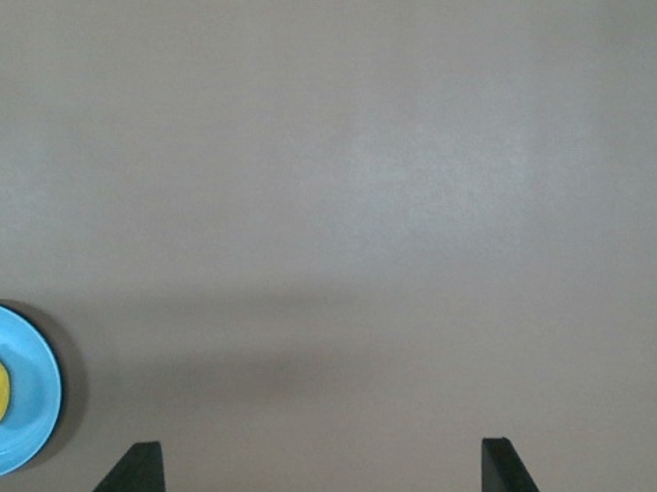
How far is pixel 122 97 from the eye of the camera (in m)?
0.613

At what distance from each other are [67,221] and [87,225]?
0.022 metres

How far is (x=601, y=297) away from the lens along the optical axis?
59.3 centimetres

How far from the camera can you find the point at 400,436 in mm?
609

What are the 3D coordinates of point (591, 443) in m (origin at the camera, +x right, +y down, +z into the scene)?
(0.302, 0.227, 0.598)

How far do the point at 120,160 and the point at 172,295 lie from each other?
0.162m

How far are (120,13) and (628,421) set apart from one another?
2.408 feet

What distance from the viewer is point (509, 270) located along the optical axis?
597 mm

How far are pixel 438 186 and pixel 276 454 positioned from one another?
13.96 inches

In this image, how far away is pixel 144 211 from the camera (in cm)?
61.5

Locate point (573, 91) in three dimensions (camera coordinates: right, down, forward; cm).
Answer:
(27.4, -17.3, 58.8)

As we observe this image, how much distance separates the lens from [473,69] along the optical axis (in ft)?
1.946

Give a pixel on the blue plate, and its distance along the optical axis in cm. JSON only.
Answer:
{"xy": [34, 432], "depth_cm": 61.2}

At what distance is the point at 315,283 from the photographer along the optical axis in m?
0.608

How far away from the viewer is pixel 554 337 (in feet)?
1.958
